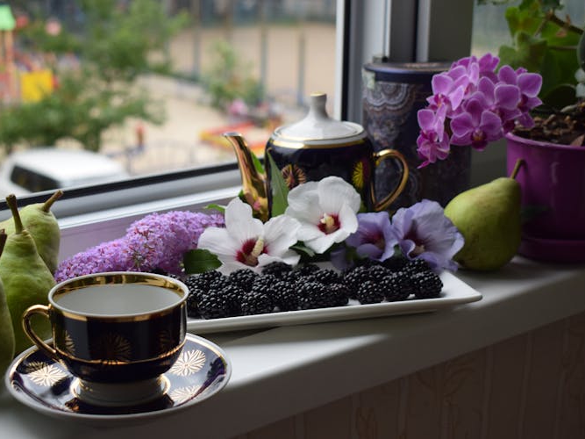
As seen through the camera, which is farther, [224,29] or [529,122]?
[224,29]

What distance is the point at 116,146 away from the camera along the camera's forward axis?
174 inches

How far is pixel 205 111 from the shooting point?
496 centimetres

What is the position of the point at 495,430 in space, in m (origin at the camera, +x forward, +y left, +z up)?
(0.89, -0.24, -0.25)

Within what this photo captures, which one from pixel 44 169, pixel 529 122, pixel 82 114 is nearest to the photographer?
pixel 529 122

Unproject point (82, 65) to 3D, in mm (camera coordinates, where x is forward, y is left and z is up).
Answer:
(4321, 1190, 870)

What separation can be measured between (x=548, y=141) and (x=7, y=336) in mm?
591

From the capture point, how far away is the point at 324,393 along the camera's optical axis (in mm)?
649

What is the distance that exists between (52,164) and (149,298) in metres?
2.60

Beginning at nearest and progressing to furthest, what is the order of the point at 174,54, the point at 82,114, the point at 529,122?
1. the point at 529,122
2. the point at 82,114
3. the point at 174,54

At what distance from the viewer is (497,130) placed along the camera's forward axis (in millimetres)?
764

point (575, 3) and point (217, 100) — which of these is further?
point (217, 100)

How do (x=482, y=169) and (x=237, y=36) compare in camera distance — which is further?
(x=237, y=36)

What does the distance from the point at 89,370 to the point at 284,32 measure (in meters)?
4.39

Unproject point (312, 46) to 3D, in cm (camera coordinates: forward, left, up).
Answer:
(180, -5, 41)

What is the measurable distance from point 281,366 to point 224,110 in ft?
13.3

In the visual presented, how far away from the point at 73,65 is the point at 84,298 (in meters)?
4.11

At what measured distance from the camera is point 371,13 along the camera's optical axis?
1000 mm

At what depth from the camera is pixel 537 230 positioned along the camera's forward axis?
2.80ft

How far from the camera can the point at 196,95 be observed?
197 inches

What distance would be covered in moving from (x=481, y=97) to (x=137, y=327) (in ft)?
1.43

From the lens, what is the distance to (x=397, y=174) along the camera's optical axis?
2.94ft

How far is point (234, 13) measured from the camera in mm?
4412
